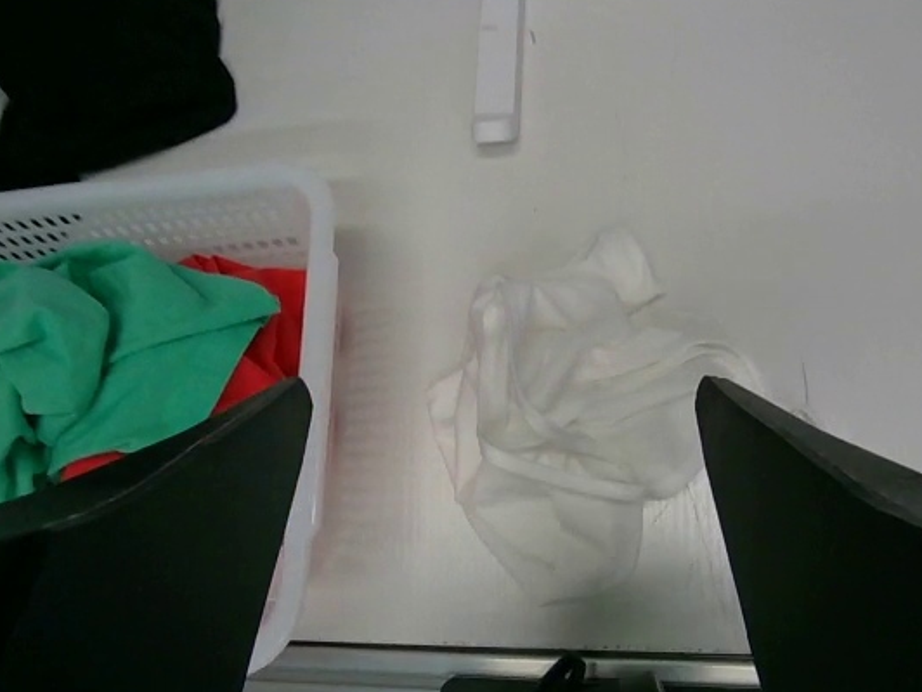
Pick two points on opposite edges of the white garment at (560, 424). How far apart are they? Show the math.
Actual size ≈ 16.7 cm
Opposite edges: (464, 513), (669, 326)
Apparent size = √((669 − 464)² + (513 − 326)²) = 277 px
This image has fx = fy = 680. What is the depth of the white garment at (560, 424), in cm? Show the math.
Distance = focal length × actual size / apparent size = 680 × 16.7 / 277 = 41.0 cm
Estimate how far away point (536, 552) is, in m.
0.39
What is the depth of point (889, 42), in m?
0.45
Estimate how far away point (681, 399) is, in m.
0.40
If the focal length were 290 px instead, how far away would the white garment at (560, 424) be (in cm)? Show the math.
Distance = focal length × actual size / apparent size = 290 × 16.7 / 277 = 17.5 cm
